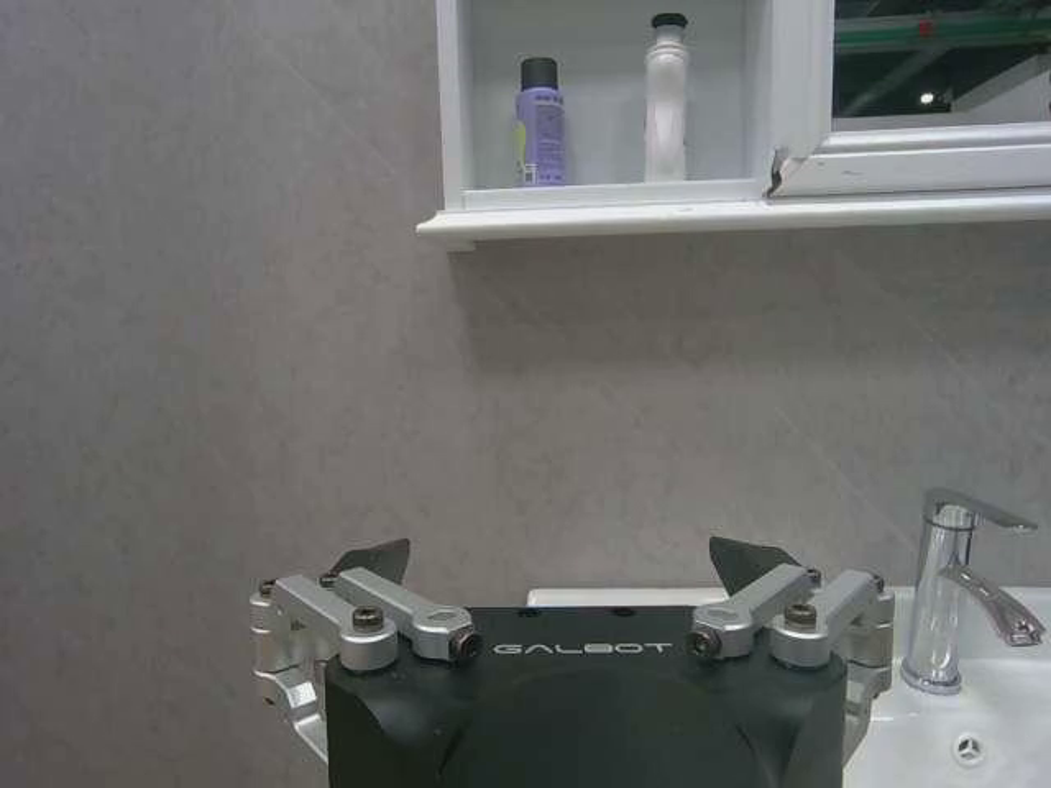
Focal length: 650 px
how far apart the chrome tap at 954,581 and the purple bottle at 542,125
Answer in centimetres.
53.9 cm

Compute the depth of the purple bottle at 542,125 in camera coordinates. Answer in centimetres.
56.5 cm

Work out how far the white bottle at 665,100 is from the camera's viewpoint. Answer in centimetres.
54.6 cm

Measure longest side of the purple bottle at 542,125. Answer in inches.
4.4 in

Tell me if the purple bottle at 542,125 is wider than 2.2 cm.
yes

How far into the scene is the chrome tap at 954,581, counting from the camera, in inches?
22.0 in

